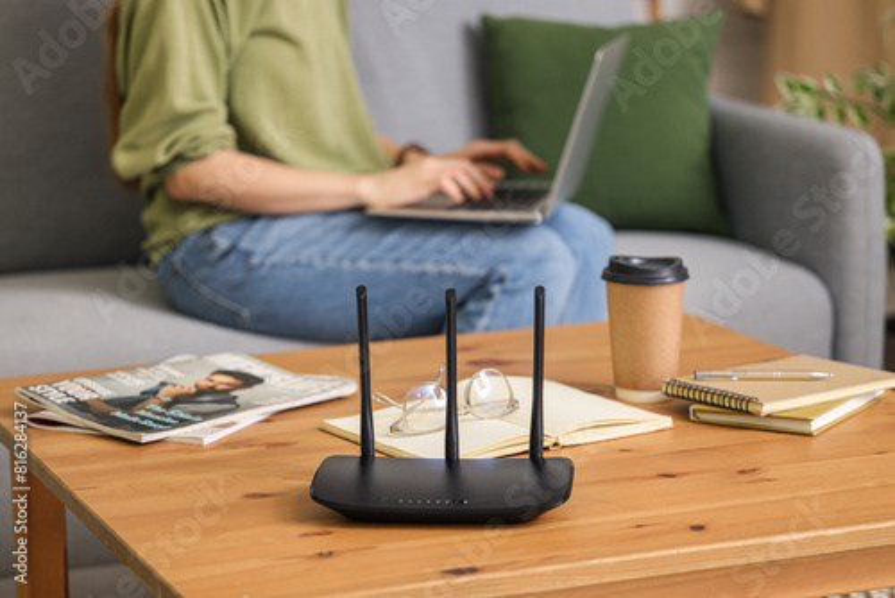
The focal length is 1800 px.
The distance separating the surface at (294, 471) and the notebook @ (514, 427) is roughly 21 cm.
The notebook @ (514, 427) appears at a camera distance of 167 cm.
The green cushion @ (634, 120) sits 298 cm from the camera.
